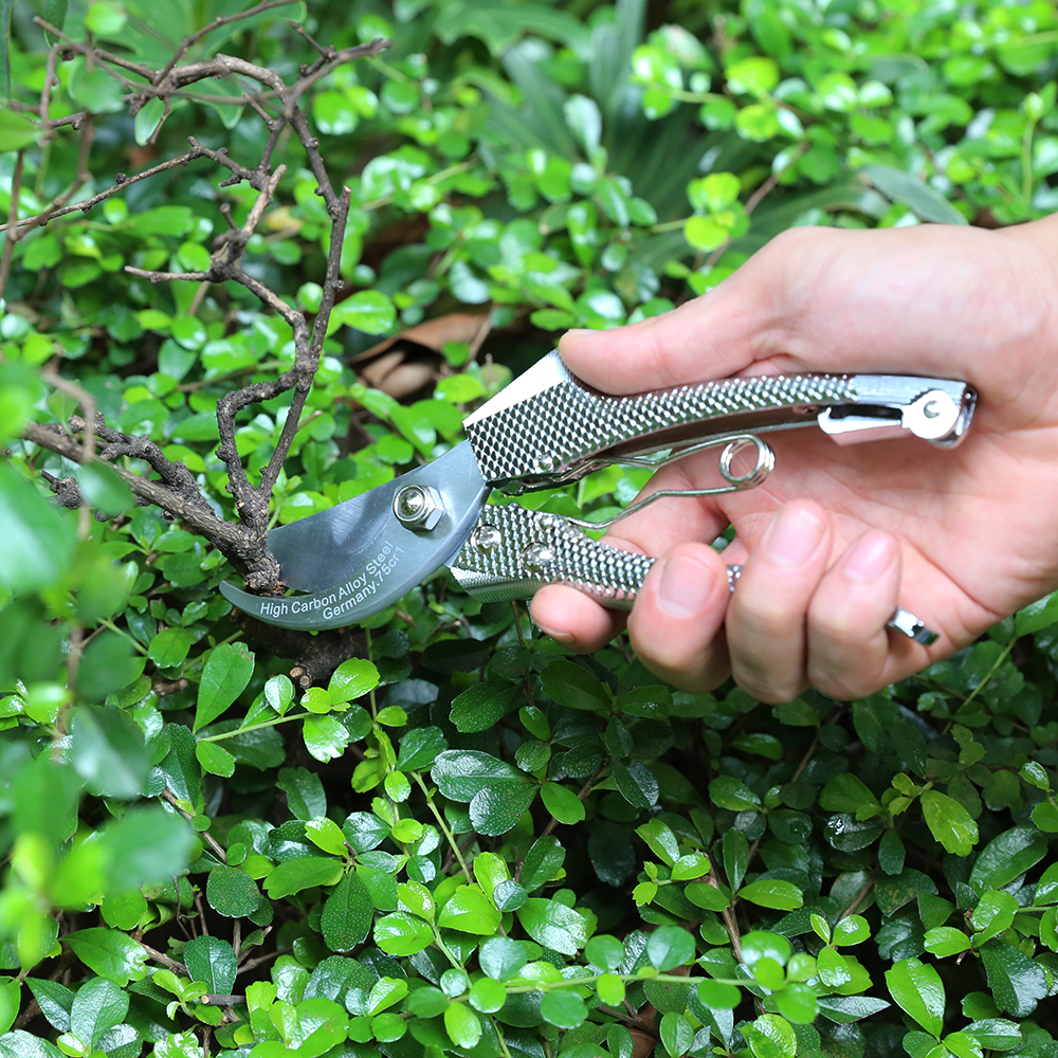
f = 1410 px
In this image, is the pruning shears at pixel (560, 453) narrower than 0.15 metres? yes
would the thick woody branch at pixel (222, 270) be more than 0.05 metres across yes
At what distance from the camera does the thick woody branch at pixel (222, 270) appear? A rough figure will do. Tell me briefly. That's 0.33 metres.
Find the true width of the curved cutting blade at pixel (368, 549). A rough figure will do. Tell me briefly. Something like 0.03 metres.
